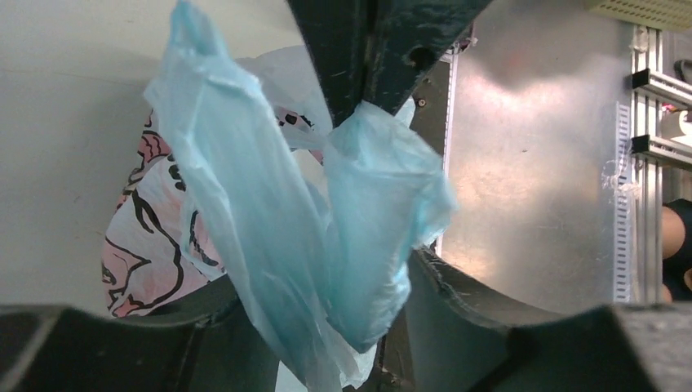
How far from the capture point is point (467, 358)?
0.065 meters

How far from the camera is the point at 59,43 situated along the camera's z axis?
0.337 m

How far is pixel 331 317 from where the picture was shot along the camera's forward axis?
3.94 inches

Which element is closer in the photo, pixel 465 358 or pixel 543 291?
pixel 465 358

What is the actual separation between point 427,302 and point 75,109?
39.0 centimetres

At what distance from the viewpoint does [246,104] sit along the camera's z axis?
0.257 ft

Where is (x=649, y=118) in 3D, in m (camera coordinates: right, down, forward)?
(0.551, -0.142, 0.636)

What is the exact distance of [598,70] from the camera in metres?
0.602

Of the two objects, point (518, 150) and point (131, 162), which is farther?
point (518, 150)

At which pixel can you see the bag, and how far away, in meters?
(268, 212), 0.087 meters

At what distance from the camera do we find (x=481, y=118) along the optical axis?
1.651 feet

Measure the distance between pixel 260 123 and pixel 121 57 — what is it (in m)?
0.368

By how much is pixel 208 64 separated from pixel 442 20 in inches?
2.13

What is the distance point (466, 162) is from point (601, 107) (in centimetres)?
30.9

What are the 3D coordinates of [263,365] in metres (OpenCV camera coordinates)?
(-0.024, 0.047, 0.098)

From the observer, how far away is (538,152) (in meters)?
0.536

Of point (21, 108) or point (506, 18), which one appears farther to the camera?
point (506, 18)

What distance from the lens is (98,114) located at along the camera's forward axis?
34.3 cm
